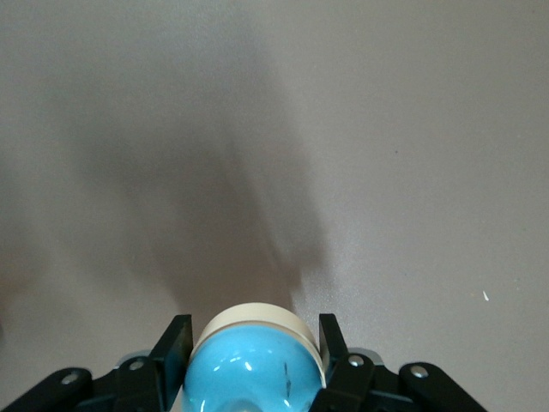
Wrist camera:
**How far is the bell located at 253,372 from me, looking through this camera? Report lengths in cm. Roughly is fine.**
12 cm

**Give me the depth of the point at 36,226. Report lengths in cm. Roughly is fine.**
18 cm

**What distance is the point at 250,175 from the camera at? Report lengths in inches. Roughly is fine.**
7 in

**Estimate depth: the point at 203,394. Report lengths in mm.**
121 mm

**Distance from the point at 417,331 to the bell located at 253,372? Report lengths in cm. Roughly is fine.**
12 cm

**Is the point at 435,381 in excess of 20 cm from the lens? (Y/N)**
N

